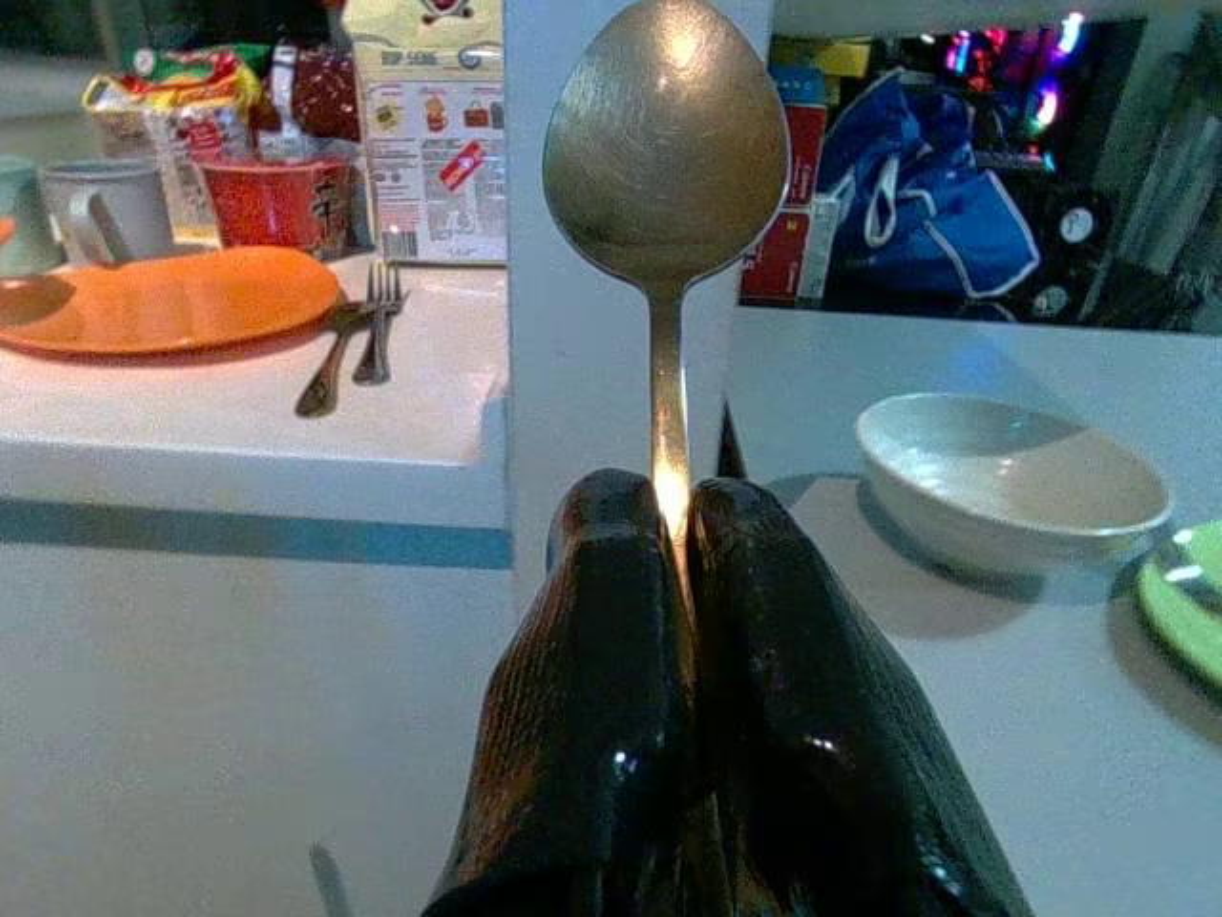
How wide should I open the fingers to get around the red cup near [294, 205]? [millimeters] about 64 mm
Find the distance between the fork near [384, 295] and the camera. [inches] about 22.1 in
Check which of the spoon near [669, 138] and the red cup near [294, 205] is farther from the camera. the red cup
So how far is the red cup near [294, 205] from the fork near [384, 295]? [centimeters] about 14.0 cm
